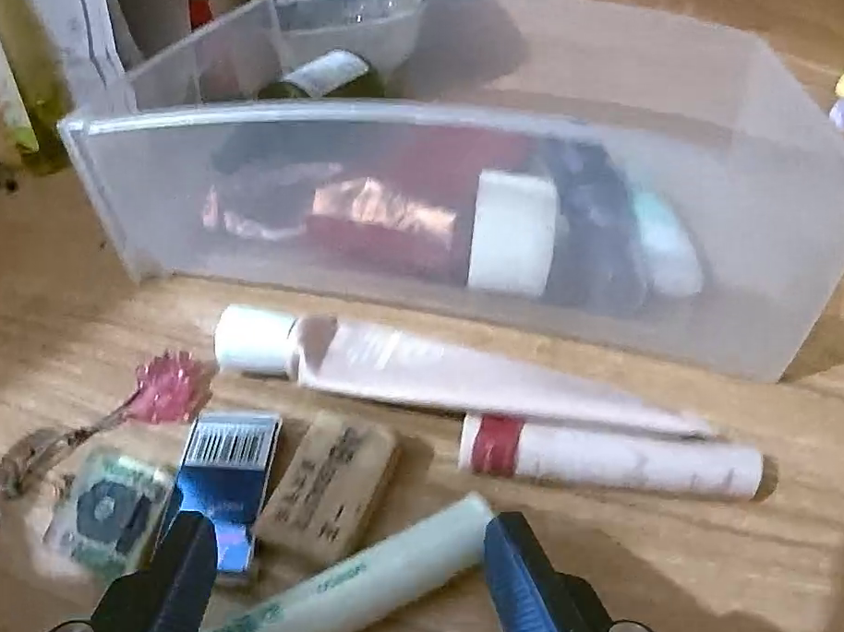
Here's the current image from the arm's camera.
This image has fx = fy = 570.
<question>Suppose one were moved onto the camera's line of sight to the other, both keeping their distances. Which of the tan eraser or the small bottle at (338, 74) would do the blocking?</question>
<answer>the tan eraser</answer>
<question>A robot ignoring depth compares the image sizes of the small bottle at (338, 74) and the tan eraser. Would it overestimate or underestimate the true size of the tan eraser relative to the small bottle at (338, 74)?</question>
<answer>overestimate</answer>
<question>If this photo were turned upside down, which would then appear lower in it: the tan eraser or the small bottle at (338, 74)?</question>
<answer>the small bottle</answer>
